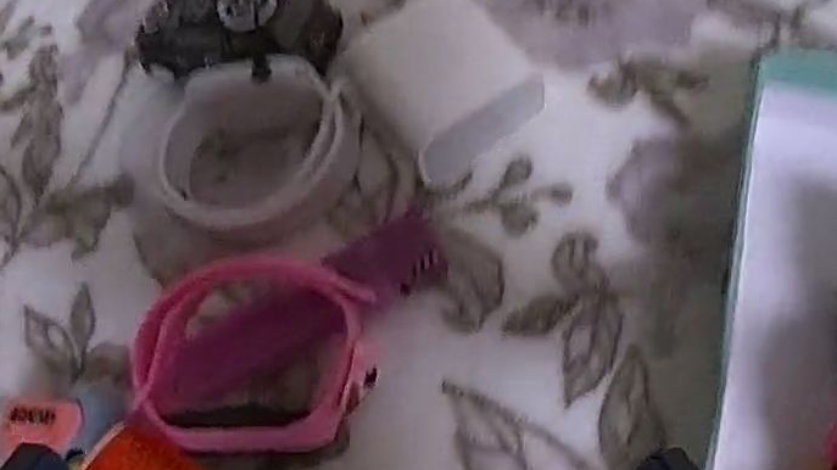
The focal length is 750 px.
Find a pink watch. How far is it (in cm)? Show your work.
Position in the image: (346, 380)
Opposite edges: (132, 353), (370, 353)
Apparent size = 370 - 132 = 238 px
True size ≈ 6.2 cm
Depth = focal length * true size / apparent size = 750 * 6.2 / 238 = 19.5 cm
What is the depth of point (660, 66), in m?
0.205
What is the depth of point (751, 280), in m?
0.173
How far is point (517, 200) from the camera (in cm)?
20.3
